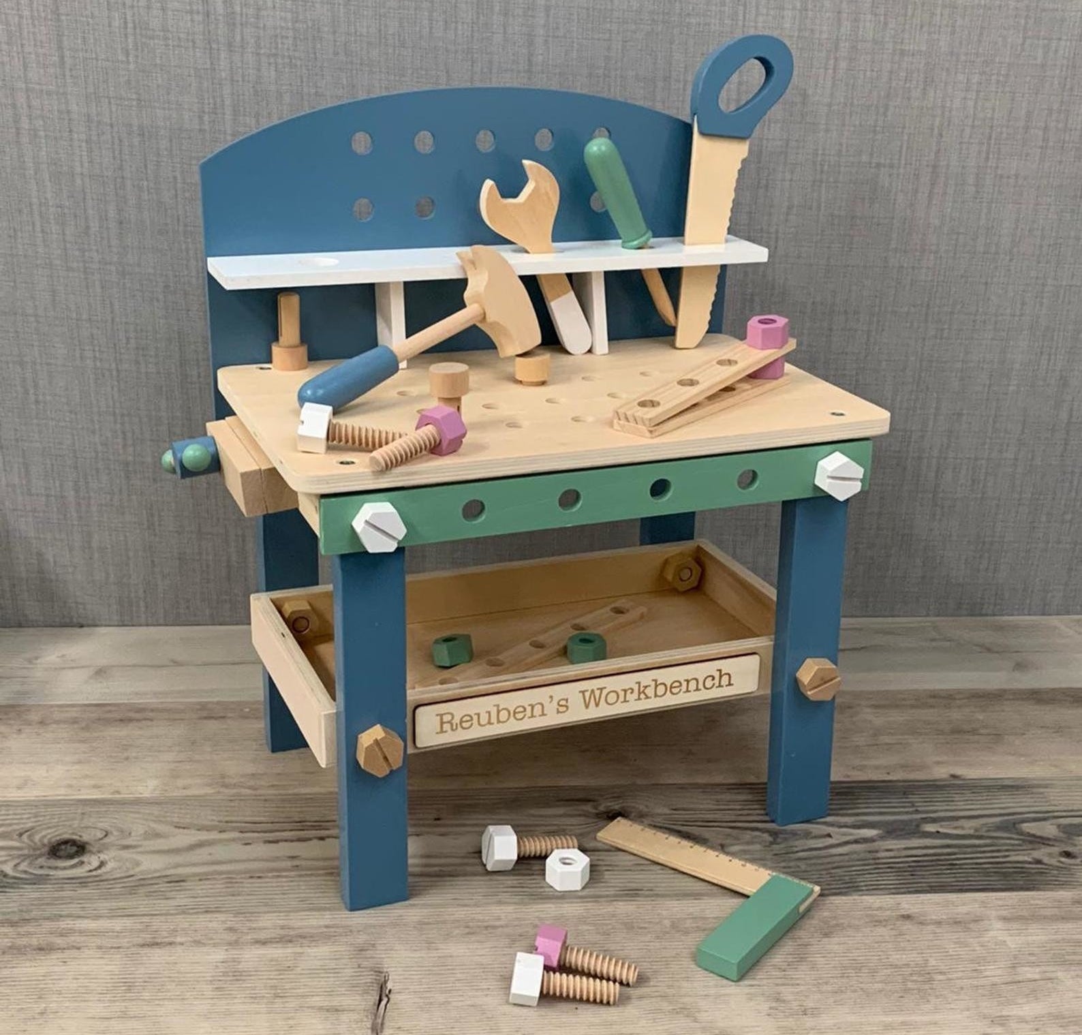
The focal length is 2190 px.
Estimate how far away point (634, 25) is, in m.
1.602
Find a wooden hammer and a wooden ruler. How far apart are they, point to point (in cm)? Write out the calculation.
Wooden hammer: pixel (480, 309), depth: about 141.7 cm
Wooden ruler: pixel (690, 858), depth: about 142.1 cm
Gap across the image: about 38.1 cm
Depth gap = 142.1 - 141.7 = 0.4 cm
Total distance = sqrt(gap across the image^2 + depth gap^2) = sqrt(38.1^2 + 0.4^2) = 38.1 cm
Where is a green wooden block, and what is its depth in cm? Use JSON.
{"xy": [752, 928], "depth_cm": 133.8}
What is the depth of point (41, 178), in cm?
159.5
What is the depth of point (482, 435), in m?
1.332
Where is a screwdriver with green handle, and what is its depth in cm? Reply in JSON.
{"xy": [625, 214], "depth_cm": 149.1}
